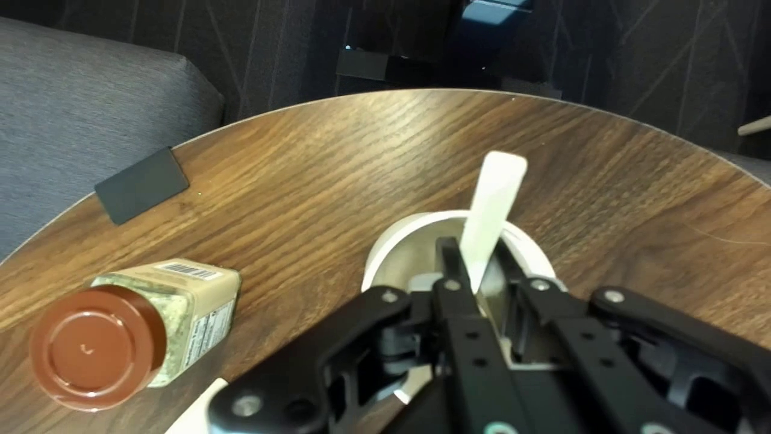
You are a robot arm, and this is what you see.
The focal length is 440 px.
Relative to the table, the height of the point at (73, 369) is 10.8 cm.
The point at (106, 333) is 10.7 cm above the table.
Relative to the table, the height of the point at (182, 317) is 8.0 cm.
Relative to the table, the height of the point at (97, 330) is 10.7 cm.
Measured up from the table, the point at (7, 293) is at 0.0 cm.
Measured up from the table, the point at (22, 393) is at 0.0 cm.
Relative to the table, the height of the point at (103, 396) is 10.7 cm.
